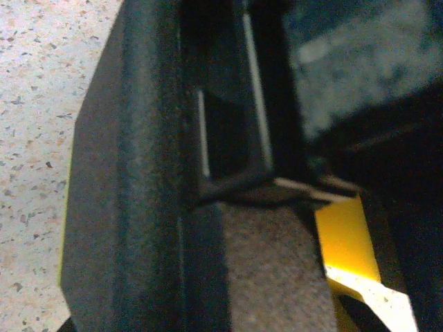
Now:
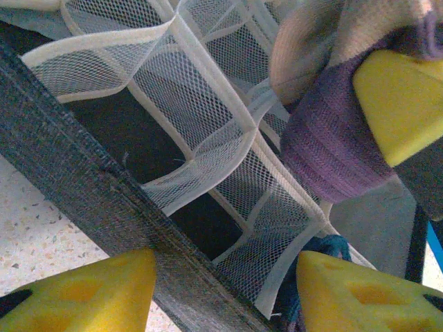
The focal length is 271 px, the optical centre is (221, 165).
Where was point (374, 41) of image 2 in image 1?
out of view
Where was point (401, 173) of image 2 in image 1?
moved
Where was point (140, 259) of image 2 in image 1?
on the gripper
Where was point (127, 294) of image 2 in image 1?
on the gripper
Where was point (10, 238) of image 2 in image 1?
out of view
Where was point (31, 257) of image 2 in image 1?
out of view
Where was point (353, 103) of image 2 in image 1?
moved
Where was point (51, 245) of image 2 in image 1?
out of view
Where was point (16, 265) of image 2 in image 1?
out of view
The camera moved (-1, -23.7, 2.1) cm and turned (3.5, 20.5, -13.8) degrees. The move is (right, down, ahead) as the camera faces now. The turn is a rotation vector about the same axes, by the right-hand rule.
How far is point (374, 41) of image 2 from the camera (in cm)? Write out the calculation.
Same point in image 1: out of view, so can't triangulate
Estimated depth ≈ 9.4 cm
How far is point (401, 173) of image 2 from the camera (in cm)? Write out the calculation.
Same point in image 1: it moved, so can't triangulate
Estimated depth ≈ 9.9 cm
